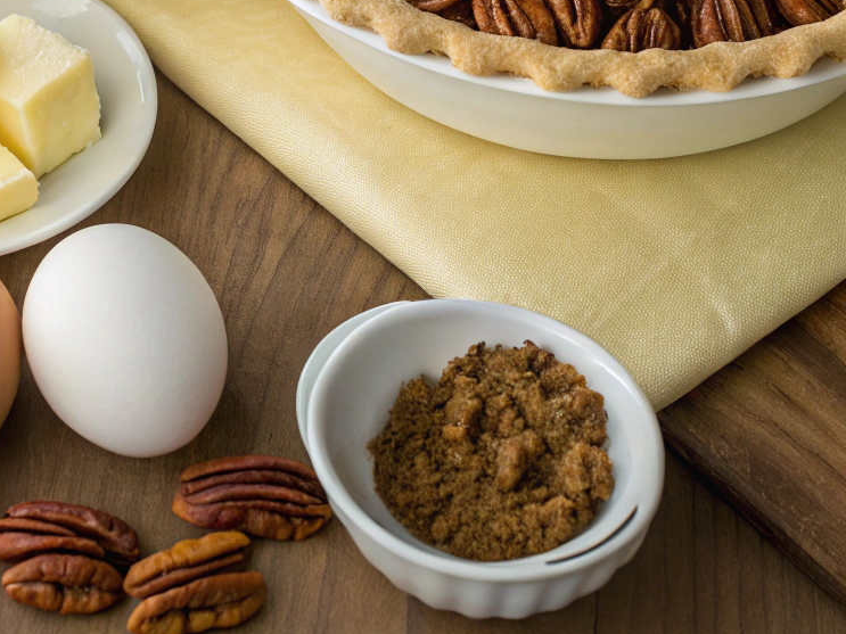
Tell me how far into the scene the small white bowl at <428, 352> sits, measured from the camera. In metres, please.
0.41 m
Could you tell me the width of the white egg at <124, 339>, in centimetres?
5 cm
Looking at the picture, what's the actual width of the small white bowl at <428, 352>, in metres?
0.08 m
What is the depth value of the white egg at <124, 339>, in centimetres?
40 cm
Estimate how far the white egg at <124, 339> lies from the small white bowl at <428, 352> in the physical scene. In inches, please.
3 in
